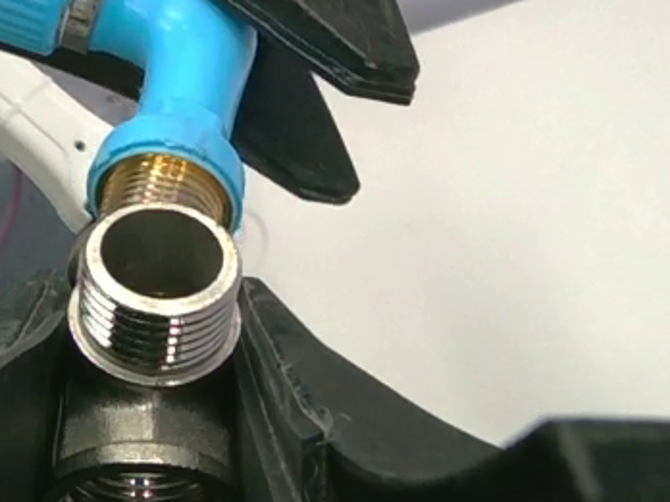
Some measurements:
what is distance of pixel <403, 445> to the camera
Around 7.3 cm.
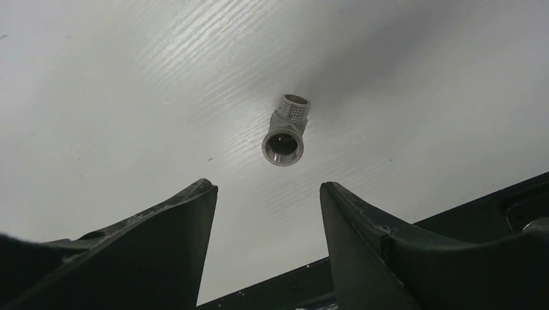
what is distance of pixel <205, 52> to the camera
Around 19.0 cm.
